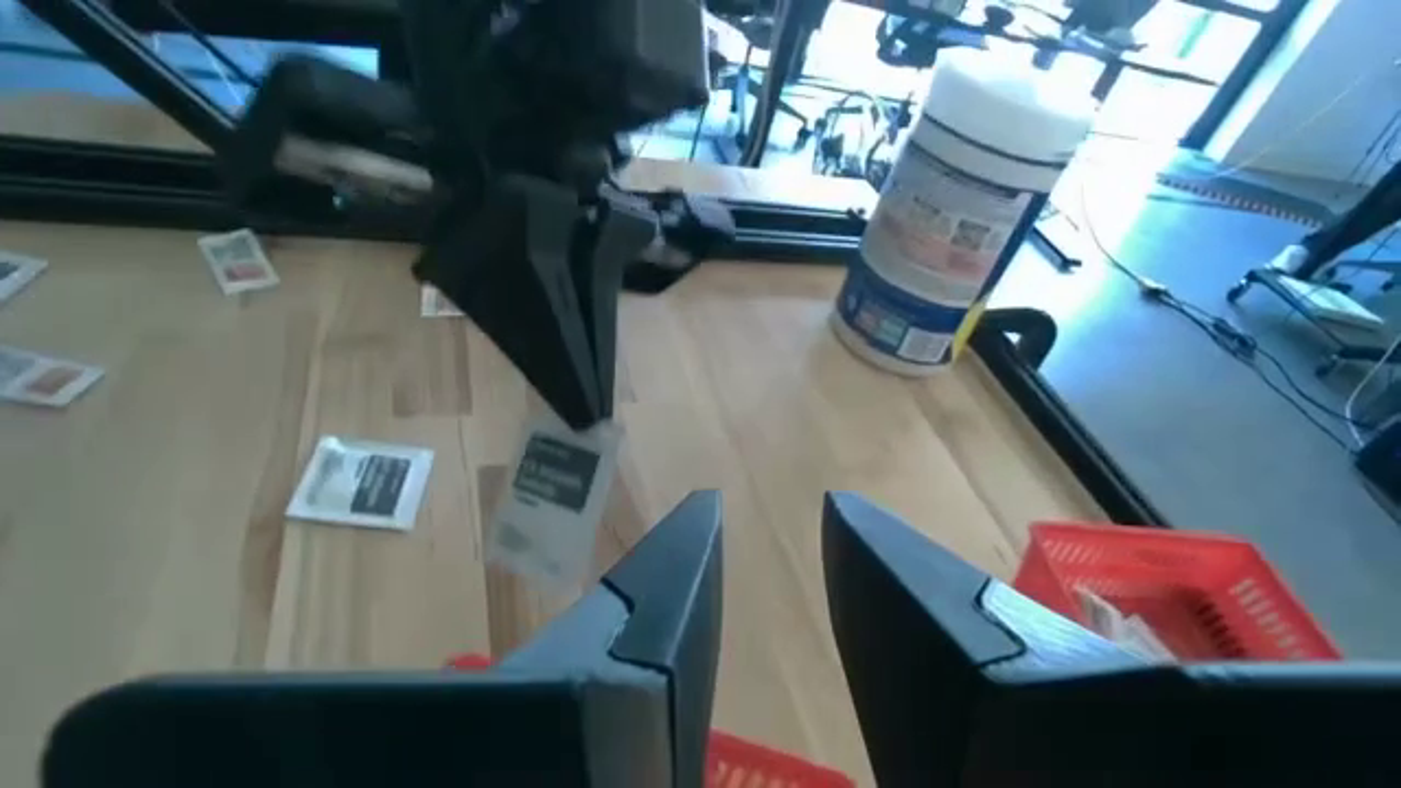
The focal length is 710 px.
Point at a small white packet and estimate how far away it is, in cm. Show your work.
Position in the image: (362, 484)
Edges: (305, 476), (422, 491)
Apparent size = √((422 − 305)² + (491 − 476)²) = 118 px
Actual size ≈ 5.7 cm
Distance from the camera = focal length × actual size ÷ apparent size = 710 × 5.7 ÷ 118 = 34.3 cm
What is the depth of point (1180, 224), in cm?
370.8
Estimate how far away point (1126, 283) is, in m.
2.992
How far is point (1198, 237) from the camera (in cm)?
362.4
